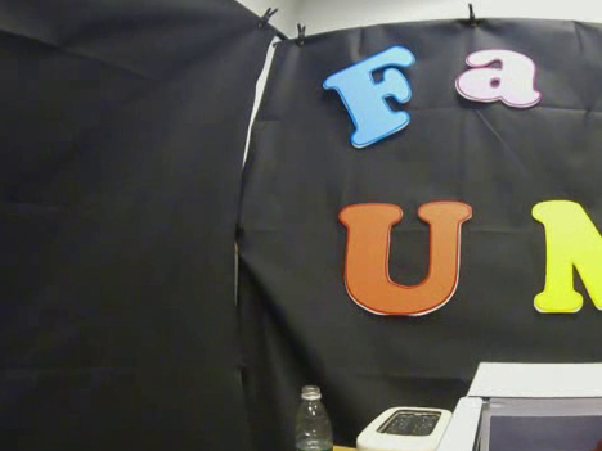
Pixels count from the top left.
Input: Is point (488, 273) in excess of 1 m from the lens? Write 1 for yes and 0 for no.
Output: 0
Input: Tell me how far it is between point (450, 274) and point (503, 180). In meters, please.
Output: ~0.301 m
Input: How far off is point (394, 249) from whoever took this picture (meters)?
Output: ~0.959 m
